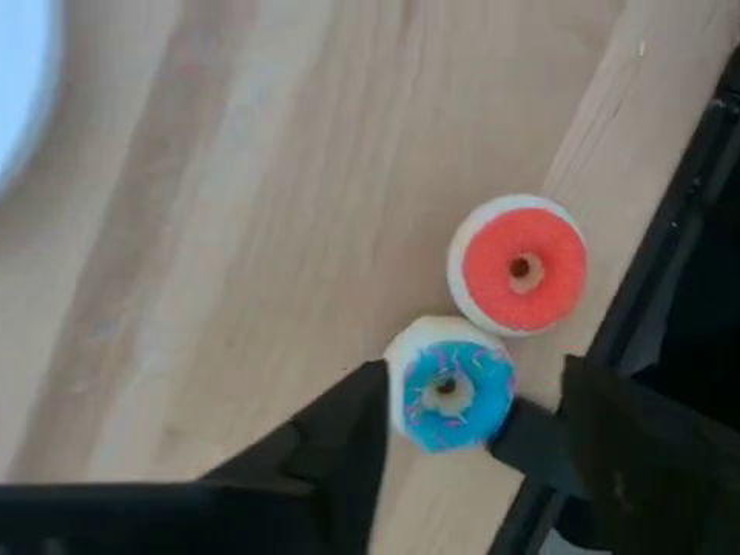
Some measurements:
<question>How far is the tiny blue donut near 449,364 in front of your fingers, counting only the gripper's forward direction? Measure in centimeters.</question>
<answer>5.6 centimeters.</answer>
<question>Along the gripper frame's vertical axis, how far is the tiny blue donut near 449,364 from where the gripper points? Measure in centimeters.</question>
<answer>3.0 centimeters down.</answer>
